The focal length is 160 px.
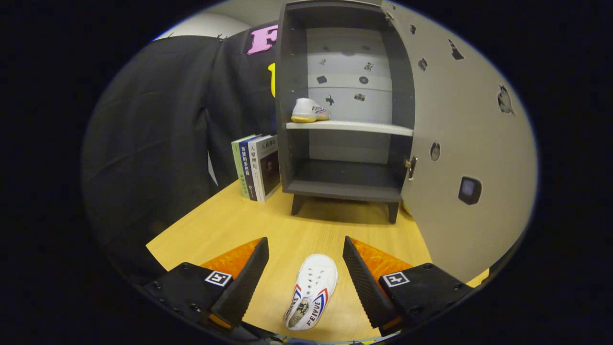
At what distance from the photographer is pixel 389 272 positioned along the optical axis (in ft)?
0.238

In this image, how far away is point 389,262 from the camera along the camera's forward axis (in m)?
0.085

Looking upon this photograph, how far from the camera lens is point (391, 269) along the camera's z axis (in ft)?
0.251

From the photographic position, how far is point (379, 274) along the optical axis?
0.074 metres

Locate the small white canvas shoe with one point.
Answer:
(311,297)

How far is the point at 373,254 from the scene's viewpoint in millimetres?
99

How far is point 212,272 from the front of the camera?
6.2 cm
